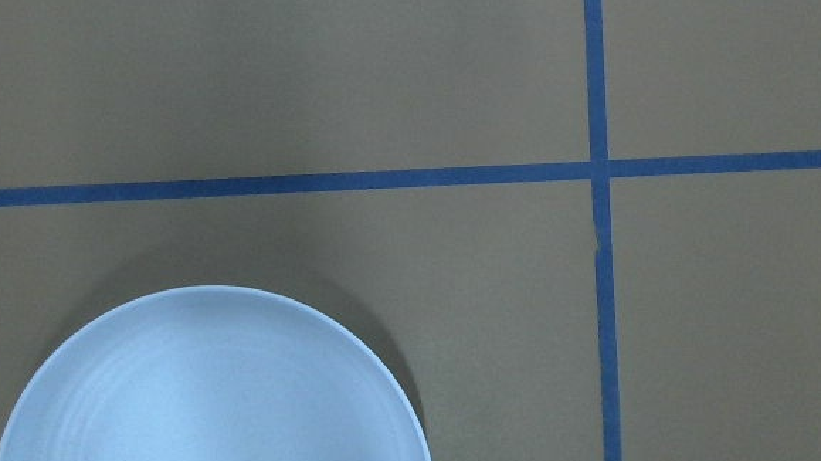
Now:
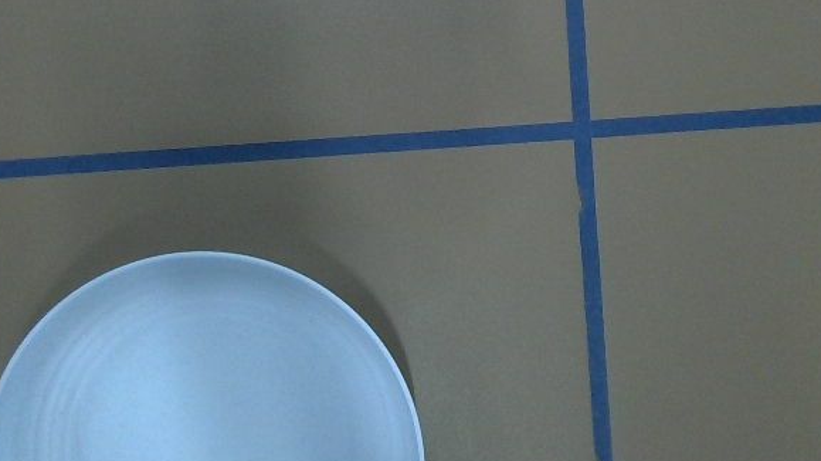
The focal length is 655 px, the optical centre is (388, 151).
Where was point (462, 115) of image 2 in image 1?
[480, 152]
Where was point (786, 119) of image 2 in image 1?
[803, 163]
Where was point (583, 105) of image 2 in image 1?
[601, 145]
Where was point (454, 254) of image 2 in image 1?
[469, 291]
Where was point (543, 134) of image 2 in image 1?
[561, 172]
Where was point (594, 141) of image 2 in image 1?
[612, 180]
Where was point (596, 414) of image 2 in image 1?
[608, 455]
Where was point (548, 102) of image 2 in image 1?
[565, 141]
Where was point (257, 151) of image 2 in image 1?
[274, 183]
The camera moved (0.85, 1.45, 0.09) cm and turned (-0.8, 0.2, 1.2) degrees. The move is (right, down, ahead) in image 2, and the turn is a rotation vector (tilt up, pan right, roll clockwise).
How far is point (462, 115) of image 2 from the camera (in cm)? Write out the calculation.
Same point in image 1: (480, 152)
Lens distortion: small
Corrected for the turn = (480, 152) rotated by (0.8, -0.2, -1.2) degrees = (478, 141)
Disparity in y = 141 - 115 = 26 px
Pixels from centre = 141 - 151 = -10 px
Depth = (focal length * move down - pixels from centre * move ahead) / disparity = (655 * 1.45 - (-10) * 0.09) / 26 = (949.75 - (-0.9)) / 26 = 950.65 / 26 = 36.6 cm
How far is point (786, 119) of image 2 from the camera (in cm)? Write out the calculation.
Same point in image 1: (803, 163)
Lens distortion: small
Corrected for the turn = (803, 163) rotated by (0.8, -0.2, -1.2) degrees = (800, 145)
Disparity in y = 145 - 119 = 26 px
Pixels from centre = 145 - 151 = -6 px
Depth = (focal length * move down - pixels from centre * move ahead) / disparity = (655 * 1.45 - (-6) * 0.09) / 26 = (949.75 - (-0.54)) / 26 = 950.29 / 26 = 36.5 cm
